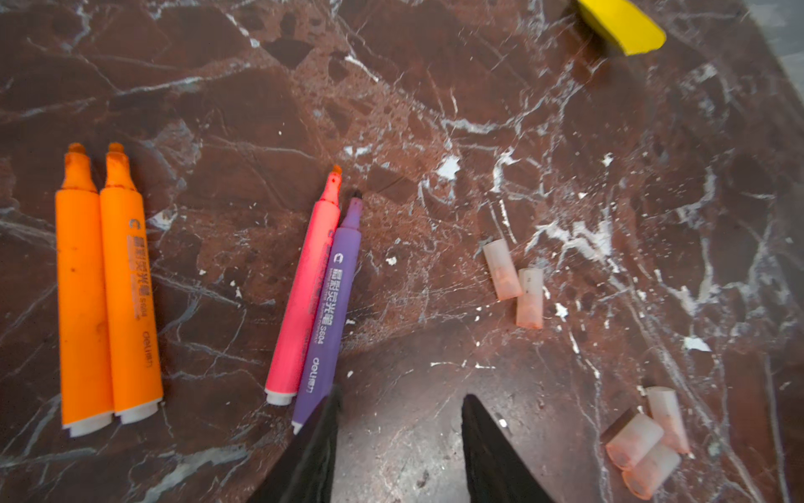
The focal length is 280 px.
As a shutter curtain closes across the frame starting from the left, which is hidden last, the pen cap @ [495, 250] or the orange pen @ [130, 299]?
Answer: the pen cap
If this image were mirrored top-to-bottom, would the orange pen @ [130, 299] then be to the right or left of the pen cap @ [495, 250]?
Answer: left
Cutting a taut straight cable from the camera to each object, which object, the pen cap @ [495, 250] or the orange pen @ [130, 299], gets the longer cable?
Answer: the pen cap
